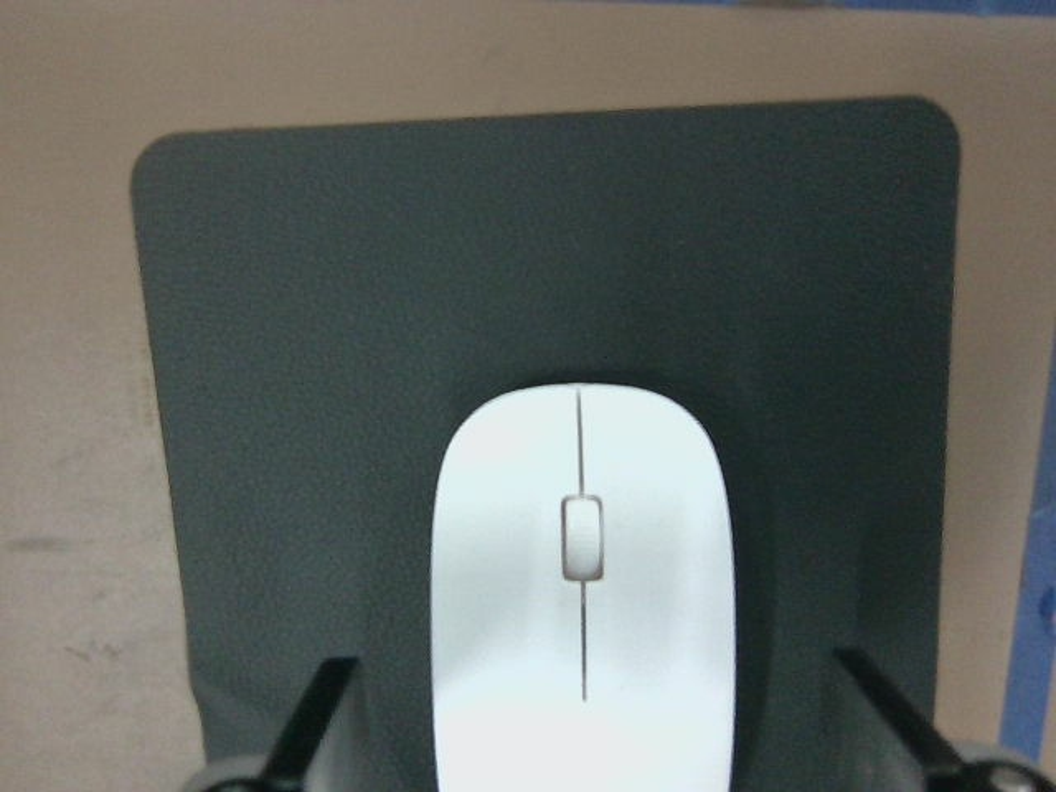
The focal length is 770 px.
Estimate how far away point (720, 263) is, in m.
0.15
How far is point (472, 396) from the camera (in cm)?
16.0
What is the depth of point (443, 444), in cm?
16.2
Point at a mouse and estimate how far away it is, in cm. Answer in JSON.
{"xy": [581, 578], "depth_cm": 14.2}
